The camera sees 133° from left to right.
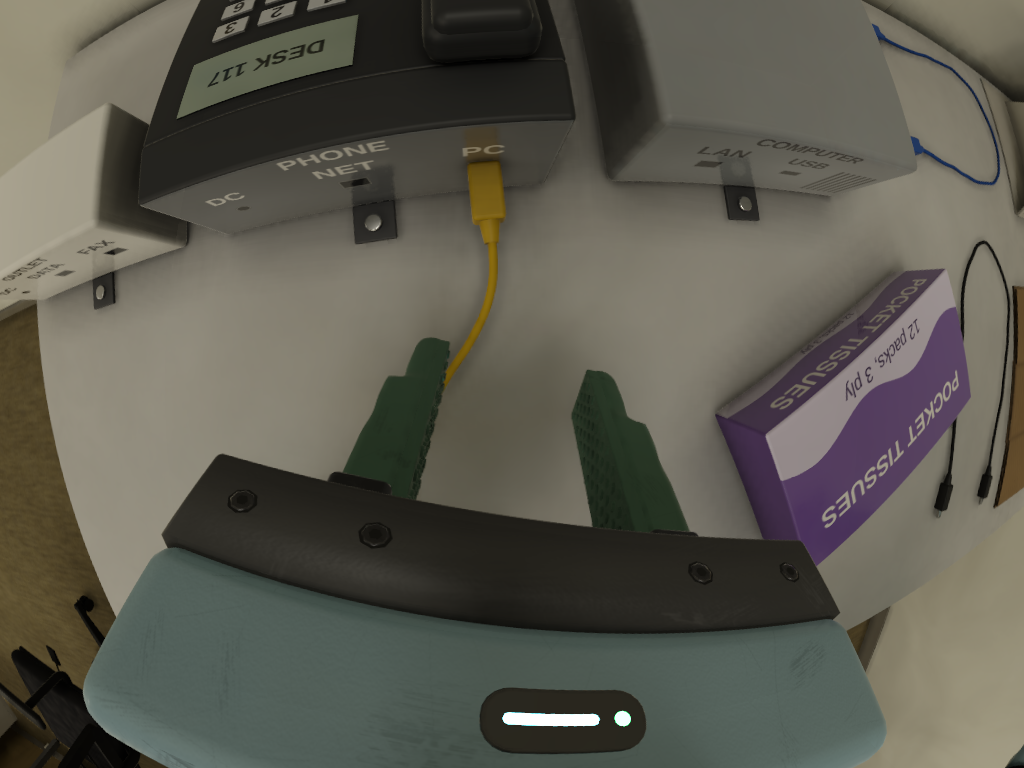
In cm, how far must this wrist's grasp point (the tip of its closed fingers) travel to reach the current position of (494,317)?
9.0

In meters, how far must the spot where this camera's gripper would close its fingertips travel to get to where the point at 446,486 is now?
0.117

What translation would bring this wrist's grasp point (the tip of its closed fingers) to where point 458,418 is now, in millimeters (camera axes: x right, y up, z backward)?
(-30, -20, -88)

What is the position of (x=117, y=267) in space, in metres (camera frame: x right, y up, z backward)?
(-0.260, 0.077, -0.202)

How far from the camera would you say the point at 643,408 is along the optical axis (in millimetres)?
248

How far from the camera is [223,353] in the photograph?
225 millimetres

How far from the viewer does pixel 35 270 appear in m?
0.143

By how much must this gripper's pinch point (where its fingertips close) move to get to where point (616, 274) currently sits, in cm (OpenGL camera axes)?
(5.8, 6.0, -8.4)

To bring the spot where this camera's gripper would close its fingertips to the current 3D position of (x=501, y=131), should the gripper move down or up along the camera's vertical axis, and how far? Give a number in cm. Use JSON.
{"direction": "up", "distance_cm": 9.5}

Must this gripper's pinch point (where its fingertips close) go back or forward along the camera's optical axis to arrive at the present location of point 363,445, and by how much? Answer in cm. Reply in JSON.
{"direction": "back", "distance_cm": 6.2}

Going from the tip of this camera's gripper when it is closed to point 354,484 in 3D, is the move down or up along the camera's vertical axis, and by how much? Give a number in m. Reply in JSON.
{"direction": "down", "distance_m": 0.020}

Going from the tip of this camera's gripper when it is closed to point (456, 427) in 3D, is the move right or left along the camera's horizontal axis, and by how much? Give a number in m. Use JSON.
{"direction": "left", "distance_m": 0.031}

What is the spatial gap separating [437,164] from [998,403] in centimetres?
62.0

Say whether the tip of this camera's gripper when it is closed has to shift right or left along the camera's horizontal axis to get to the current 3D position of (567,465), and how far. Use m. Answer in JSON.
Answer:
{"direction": "right", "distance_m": 0.031}

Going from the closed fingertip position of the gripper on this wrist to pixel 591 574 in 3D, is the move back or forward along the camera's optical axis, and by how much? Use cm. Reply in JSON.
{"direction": "back", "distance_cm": 9.4}

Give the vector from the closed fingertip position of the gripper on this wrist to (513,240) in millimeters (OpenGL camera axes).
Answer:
(0, 76, -77)

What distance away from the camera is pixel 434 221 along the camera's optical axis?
8.87 inches

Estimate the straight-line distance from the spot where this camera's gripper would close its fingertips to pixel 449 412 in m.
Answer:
0.095

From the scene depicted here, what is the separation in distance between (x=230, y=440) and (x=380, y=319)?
12.3 cm

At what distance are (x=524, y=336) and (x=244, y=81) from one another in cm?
19.0
